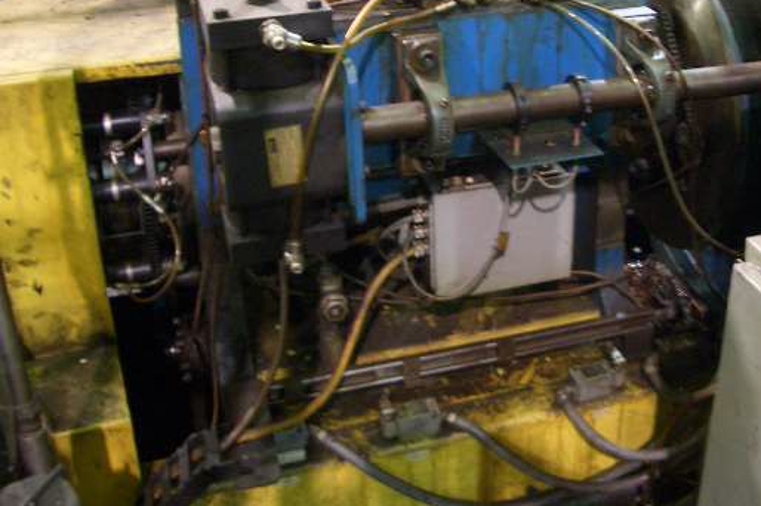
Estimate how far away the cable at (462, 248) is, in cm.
209.1
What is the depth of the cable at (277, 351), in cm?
182.6
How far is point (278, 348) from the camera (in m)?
1.758
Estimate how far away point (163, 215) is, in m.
1.866
